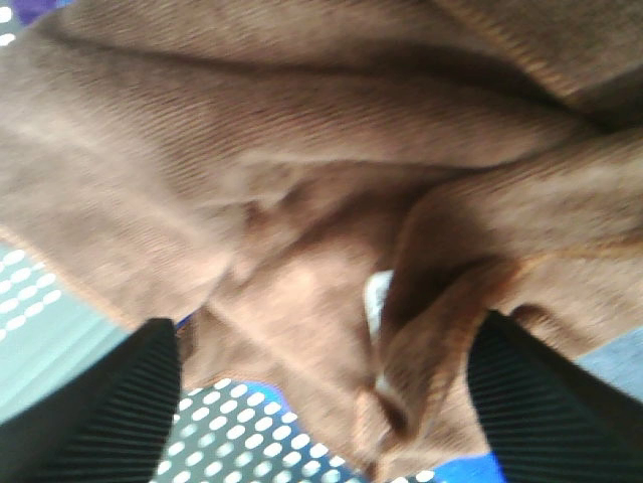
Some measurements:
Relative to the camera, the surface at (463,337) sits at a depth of 11.6 cm.
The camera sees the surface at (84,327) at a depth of 26.8 cm.
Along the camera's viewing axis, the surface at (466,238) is 12.9 cm out.
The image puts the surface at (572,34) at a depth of 10.8 cm.
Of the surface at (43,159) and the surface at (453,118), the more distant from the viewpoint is the surface at (43,159).
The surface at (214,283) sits 17.6 cm from the camera.
